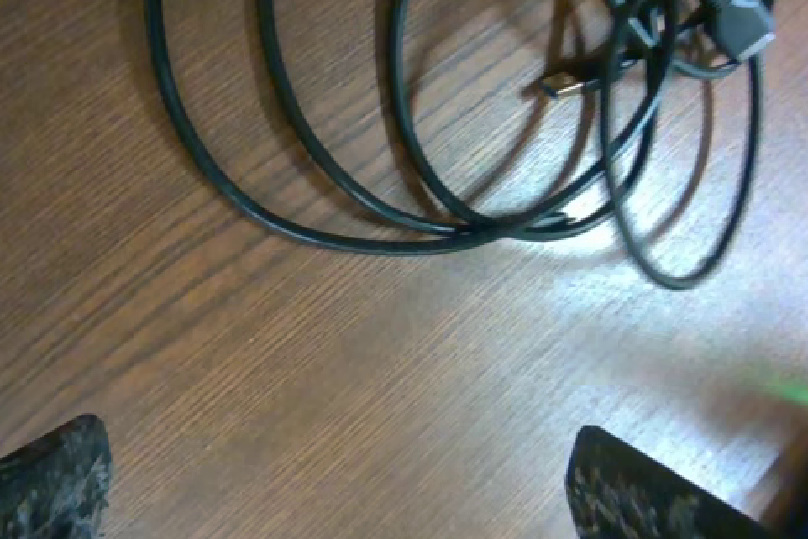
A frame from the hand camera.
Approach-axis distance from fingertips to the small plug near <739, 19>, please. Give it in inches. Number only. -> 7.4
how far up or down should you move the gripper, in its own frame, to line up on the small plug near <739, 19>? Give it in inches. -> 2.4 up
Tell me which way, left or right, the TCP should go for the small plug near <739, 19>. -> right
